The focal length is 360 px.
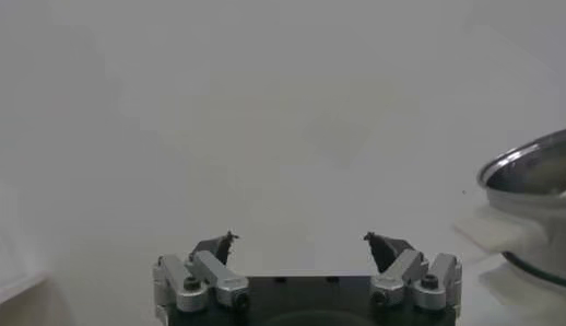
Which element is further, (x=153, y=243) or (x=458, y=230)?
(x=153, y=243)

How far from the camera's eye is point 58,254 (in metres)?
0.64

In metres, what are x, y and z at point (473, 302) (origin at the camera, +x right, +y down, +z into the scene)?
(0.291, 0.212, 0.549)

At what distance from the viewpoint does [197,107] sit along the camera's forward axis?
61.7 centimetres

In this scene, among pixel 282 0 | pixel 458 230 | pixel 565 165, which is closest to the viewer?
pixel 458 230

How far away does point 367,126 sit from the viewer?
0.63m

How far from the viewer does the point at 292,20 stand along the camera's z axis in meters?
0.60

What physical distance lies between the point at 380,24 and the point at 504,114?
0.896 feet

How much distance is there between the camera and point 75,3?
1.935ft

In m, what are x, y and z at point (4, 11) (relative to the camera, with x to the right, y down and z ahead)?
(-0.463, -0.252, 0.587)

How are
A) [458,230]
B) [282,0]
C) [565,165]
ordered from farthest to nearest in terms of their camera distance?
[282,0], [565,165], [458,230]

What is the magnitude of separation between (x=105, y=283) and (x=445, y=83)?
27.69 inches

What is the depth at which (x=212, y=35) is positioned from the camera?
60.4 centimetres

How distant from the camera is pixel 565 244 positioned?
255 mm

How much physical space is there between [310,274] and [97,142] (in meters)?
0.44

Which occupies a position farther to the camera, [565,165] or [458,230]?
[565,165]

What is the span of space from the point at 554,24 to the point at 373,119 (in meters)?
0.35

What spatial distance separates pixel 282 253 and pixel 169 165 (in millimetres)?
254

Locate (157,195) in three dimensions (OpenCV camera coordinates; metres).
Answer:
(-0.221, 0.057, 0.633)

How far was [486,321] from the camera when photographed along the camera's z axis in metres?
0.50

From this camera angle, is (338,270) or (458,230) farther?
(338,270)

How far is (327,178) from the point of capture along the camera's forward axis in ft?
2.10

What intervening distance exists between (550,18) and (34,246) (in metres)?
0.99
